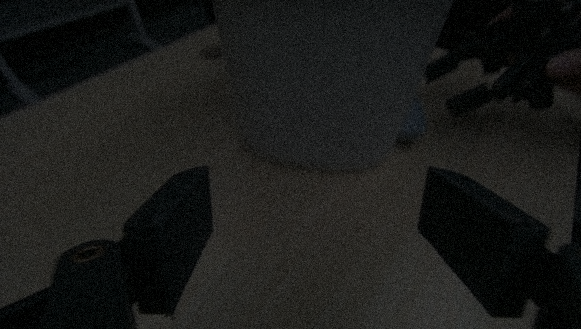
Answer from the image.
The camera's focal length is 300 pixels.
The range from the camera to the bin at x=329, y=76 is 23 cm.
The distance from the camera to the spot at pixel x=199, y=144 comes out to 35 cm.
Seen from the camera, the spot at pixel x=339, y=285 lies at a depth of 24 cm.
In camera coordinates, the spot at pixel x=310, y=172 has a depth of 32 cm.
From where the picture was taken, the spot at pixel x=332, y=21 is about 20 cm away.
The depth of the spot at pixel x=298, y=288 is 24 cm.
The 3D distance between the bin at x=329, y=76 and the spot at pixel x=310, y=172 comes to 12 cm.
